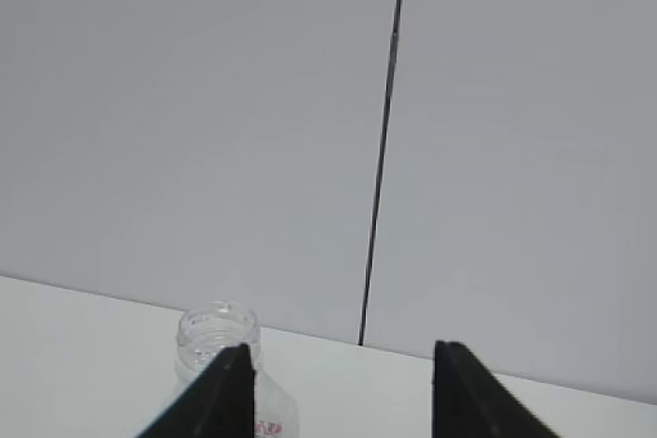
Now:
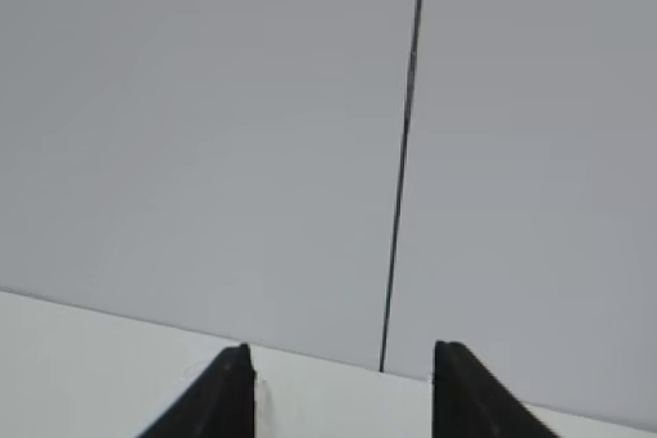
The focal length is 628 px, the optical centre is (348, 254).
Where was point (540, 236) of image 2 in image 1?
[512, 214]
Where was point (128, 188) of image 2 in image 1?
[118, 169]
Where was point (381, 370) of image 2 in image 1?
[361, 344]
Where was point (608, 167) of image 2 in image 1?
[575, 147]
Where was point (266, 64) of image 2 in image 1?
[253, 48]
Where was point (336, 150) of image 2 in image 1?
[320, 132]
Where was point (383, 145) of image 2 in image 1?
[364, 127]
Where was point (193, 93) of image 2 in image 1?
[182, 75]
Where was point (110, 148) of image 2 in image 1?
[101, 130]
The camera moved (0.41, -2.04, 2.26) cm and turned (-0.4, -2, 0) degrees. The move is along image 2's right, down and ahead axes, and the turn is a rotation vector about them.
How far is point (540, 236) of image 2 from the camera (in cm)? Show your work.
Same point in image 1: (512, 214)
Lens distortion: small
Without the rotation = (512, 214) rotated by (0.4, 2, 0) degrees = (536, 209)
Disparity in y = 209 - 236 = -27 px
Pixels from centre = 209 - 254 = -45 px
Depth = (focal length * move down - pixels from centre * move ahead) / disparity = (628 * (-2.04) - (-45) * 2.26) / (-27) = (-1281.12 - (-101.7)) / (-27) = -1179.42 / (-27) = 43.7 cm
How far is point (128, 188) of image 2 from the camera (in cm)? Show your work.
Same point in image 1: (118, 169)
Lens distortion: small
Without the rotation = (118, 169) rotated by (0.4, 2, 0) degrees = (142, 166)
Disparity in y = 166 - 188 = -22 px
Pixels from centre = 166 - 254 = -88 px
Depth = (focal length * move down - pixels from centre * move ahead) / disparity = (628 * (-2.04) - (-88) * 2.26) / (-22) = (-1281.12 - (-198.88)) / (-22) = -1082.24 / (-22) = 49.2 cm
